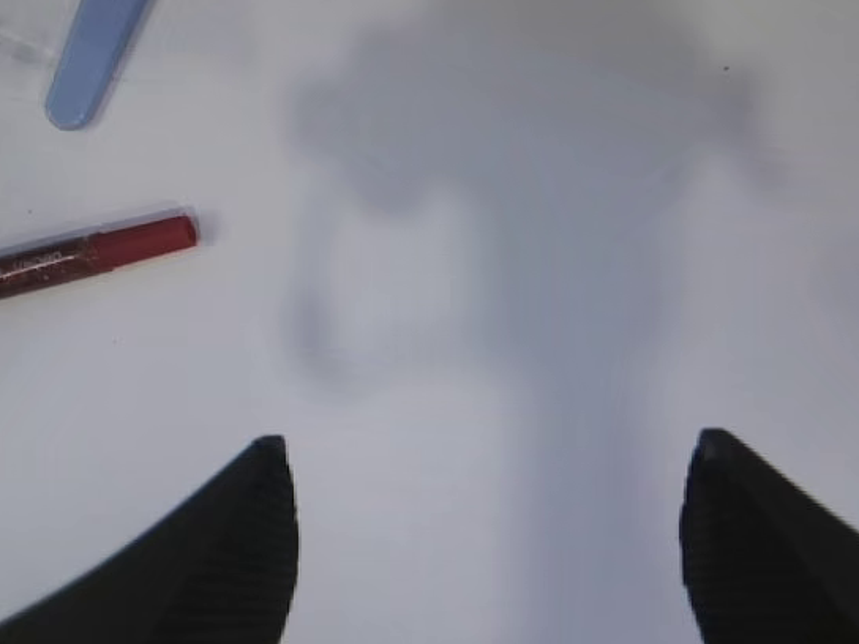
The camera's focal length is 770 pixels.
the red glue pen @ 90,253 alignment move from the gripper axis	left 13.1 centimetres; down 2.4 centimetres
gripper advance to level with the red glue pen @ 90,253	15.0 centimetres
